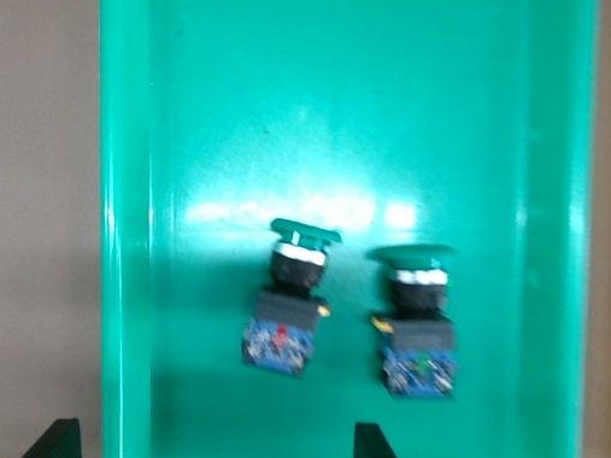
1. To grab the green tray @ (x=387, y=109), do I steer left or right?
right
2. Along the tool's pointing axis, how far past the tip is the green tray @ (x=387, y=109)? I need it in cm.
11.4cm
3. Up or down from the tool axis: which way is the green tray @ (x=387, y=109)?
up
